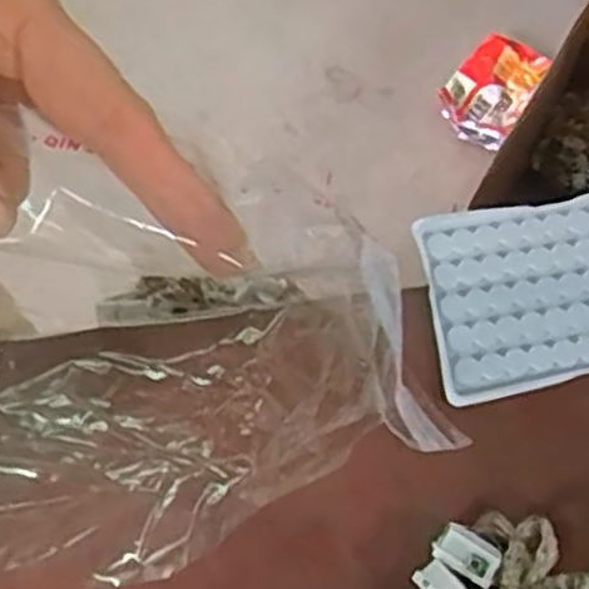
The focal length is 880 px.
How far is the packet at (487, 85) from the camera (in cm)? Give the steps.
Endpoints: (518, 41), (459, 138)
Real size ≈ 16.8 cm
Apparent size = √((518 − 459)² + (138 − 41)²) = 114 px
Depth = focal length × real size ÷ apparent size = 880 × 16.8 ÷ 114 = 129.7 cm
